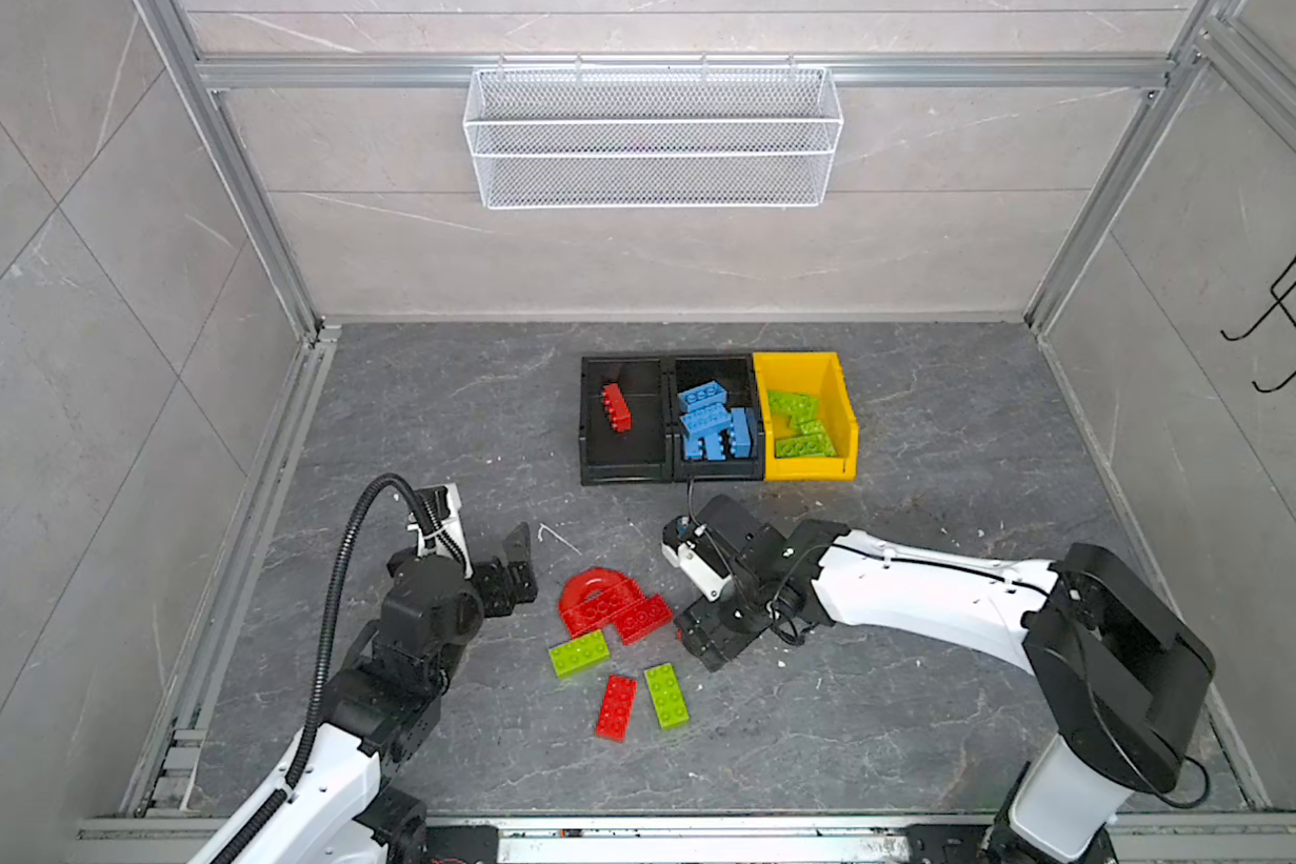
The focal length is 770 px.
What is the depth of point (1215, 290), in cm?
91.9
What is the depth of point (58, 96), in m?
0.739
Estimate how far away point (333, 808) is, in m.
0.533
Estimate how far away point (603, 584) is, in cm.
93.2
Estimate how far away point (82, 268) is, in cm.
77.6
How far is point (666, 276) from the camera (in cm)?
121.2
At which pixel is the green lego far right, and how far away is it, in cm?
(796, 409), 109.4 cm
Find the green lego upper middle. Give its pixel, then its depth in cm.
(808, 440), 105.5 cm
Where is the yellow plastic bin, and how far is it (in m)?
(809, 414), 1.106 m
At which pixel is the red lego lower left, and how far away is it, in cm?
(617, 705), 83.7 cm
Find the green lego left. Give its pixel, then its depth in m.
(582, 652), 0.874 m
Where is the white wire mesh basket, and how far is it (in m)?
(523, 151), 0.956 m
